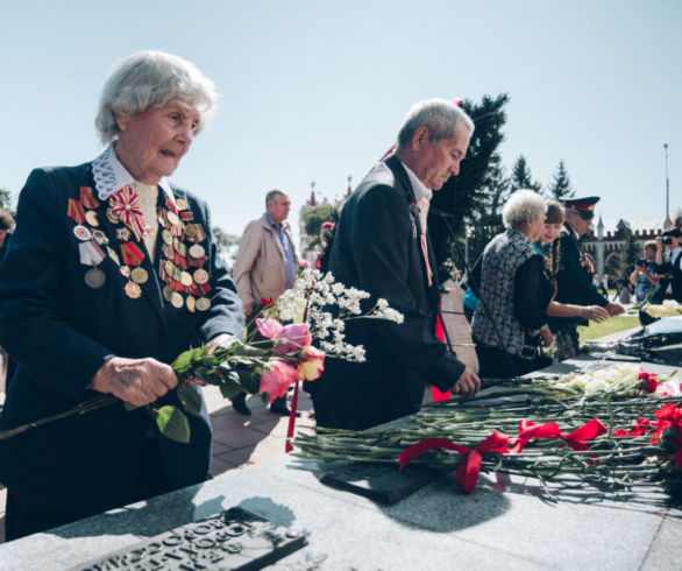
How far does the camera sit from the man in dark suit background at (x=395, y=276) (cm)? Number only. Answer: 218
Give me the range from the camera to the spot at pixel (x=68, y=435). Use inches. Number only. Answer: 68
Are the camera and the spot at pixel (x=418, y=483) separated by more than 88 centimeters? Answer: Yes
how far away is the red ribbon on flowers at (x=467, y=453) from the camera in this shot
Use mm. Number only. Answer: 1779
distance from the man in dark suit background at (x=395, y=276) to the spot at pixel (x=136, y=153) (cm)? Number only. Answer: 78
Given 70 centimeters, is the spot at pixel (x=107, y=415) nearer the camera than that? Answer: No
